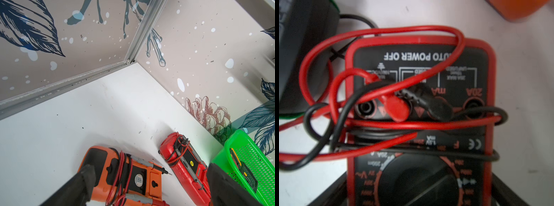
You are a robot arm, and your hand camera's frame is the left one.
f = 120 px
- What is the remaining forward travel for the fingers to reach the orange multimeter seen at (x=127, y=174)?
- Approximately 8.0 centimeters.
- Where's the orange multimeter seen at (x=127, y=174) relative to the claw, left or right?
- Easy: left.
